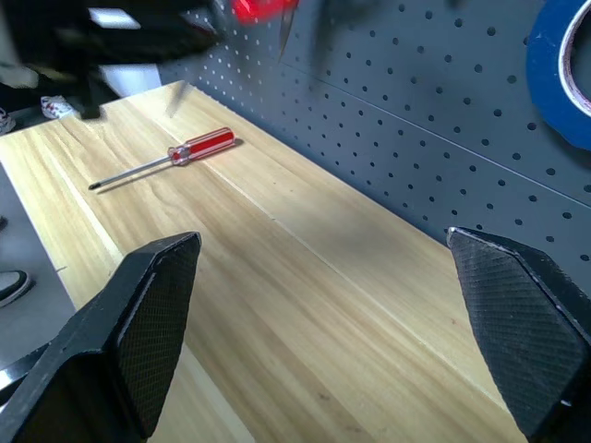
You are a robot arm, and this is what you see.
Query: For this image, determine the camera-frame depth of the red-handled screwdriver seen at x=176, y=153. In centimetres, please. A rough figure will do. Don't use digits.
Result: forty-four centimetres
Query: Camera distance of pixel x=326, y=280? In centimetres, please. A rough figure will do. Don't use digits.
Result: thirty-two centimetres
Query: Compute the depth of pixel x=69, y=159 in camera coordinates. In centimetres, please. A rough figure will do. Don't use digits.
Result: forty-six centimetres
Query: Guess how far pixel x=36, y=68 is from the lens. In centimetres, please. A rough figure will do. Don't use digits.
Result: eighteen centimetres
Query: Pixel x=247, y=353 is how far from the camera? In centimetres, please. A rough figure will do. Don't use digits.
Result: twenty-seven centimetres
